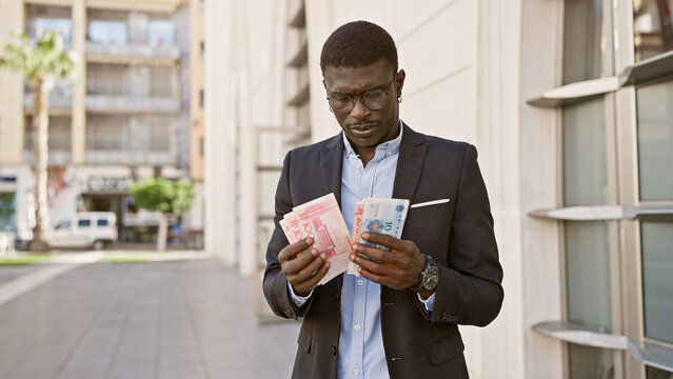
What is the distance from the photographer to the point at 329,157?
1.82 metres

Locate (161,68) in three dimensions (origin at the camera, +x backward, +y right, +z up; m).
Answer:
(-39.38, -11.83, 8.16)

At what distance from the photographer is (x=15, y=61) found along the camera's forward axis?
91.0 feet

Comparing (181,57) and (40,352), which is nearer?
(40,352)

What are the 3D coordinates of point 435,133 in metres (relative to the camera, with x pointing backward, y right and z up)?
(-5.16, 0.88, 0.50)

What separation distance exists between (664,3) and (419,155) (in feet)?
7.51

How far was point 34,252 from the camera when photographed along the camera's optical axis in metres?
28.0

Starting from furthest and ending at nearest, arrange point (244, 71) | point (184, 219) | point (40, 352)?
point (184, 219)
point (244, 71)
point (40, 352)

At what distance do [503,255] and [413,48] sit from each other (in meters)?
2.39

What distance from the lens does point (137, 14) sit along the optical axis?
39375 mm

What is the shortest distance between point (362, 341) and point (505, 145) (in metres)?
2.83

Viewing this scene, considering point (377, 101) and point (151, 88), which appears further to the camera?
point (151, 88)

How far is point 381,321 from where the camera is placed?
165 cm

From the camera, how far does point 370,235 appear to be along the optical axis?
1.47 m

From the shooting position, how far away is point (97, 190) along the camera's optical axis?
122ft

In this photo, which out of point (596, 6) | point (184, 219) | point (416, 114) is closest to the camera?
point (596, 6)

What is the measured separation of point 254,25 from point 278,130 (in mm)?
8242

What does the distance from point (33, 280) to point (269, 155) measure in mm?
7935

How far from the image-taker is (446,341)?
1.70 metres

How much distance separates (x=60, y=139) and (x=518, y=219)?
38.6 metres

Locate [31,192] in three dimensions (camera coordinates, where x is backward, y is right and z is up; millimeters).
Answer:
(-35344, -18551, -160)

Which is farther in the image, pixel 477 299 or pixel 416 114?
pixel 416 114

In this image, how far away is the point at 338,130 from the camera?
7.99 m
